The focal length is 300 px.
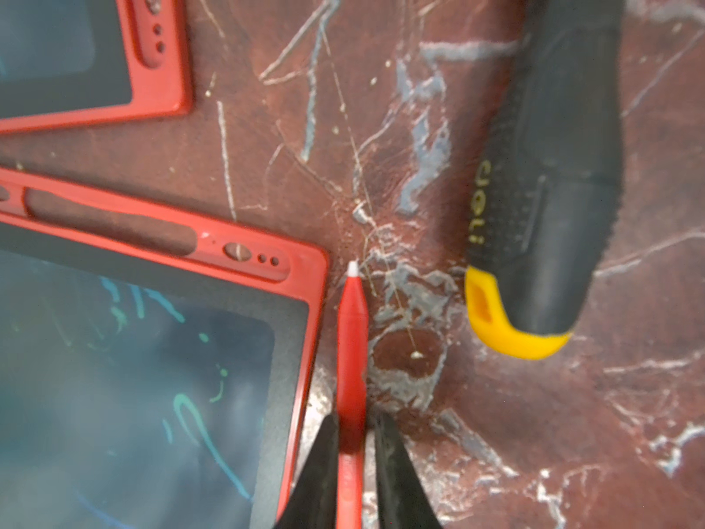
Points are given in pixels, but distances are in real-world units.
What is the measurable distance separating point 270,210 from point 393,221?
0.036 metres

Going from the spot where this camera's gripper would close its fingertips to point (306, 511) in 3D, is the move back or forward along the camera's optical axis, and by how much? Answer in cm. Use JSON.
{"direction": "back", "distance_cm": 3.4}

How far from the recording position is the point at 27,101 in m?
0.087

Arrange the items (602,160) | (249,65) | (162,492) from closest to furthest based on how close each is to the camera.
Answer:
(602,160), (249,65), (162,492)

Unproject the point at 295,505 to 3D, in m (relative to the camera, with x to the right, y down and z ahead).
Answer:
(-0.012, 0.047, 0.063)

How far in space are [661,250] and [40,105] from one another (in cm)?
17.5

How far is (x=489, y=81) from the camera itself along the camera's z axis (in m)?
0.073

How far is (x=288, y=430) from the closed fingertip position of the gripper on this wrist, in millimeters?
23

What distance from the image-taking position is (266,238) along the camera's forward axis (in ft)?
0.287

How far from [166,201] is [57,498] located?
12.6 centimetres

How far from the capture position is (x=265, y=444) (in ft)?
0.334

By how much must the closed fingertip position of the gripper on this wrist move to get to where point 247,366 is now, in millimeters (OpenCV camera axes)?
(-35, -19, 0)

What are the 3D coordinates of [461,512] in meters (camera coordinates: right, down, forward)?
(0.036, 0.077, 0.100)

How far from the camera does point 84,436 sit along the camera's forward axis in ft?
0.369

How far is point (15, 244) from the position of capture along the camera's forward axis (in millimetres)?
98

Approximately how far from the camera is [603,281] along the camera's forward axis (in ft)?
0.259

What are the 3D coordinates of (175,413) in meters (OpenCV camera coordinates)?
(-0.062, 0.048, 0.104)

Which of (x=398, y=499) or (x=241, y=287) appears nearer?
(x=398, y=499)

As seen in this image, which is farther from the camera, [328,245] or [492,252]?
[328,245]

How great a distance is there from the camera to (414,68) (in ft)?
0.244

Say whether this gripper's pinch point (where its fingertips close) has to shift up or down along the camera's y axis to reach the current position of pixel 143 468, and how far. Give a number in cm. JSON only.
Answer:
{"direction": "down", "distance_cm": 2.1}

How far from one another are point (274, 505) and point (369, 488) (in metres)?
0.034

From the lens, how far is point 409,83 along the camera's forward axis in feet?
0.247

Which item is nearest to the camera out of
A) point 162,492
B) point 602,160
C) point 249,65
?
point 602,160

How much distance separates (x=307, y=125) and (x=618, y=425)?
12.0cm

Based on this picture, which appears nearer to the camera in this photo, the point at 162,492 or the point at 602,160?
the point at 602,160

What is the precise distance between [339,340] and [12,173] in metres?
0.114
